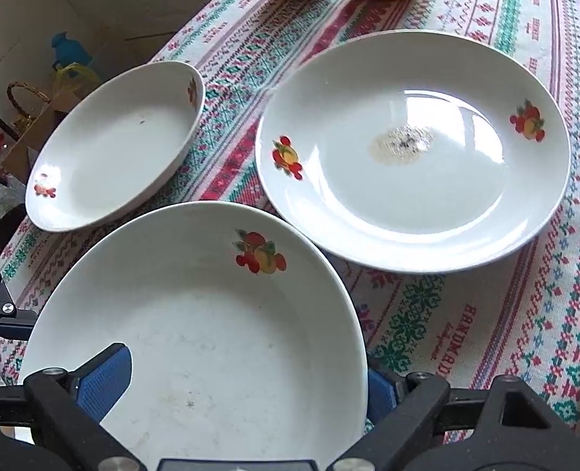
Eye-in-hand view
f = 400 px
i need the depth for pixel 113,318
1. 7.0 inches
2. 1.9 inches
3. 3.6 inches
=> 1
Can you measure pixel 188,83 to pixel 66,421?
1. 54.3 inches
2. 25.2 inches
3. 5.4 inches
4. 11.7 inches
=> 4
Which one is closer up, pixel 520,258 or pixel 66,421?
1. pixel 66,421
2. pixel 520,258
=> 1
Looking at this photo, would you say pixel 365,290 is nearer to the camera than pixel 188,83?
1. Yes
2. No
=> 1
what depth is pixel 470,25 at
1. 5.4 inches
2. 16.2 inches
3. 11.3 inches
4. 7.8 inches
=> 3
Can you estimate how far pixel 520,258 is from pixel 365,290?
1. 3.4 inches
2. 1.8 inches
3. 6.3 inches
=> 1
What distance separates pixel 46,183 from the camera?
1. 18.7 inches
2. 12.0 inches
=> 2
